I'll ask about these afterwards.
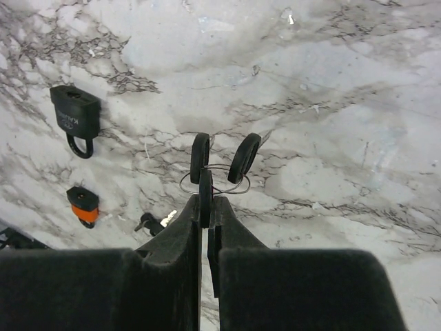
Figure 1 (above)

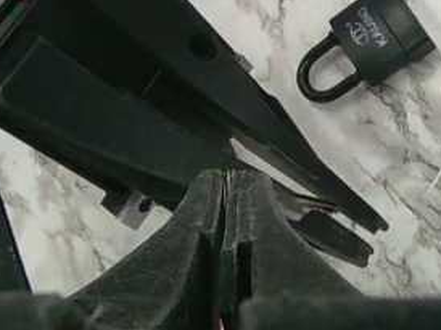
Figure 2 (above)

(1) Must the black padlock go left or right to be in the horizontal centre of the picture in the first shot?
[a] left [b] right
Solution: b
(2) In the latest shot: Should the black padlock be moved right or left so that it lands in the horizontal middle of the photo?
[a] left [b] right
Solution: a
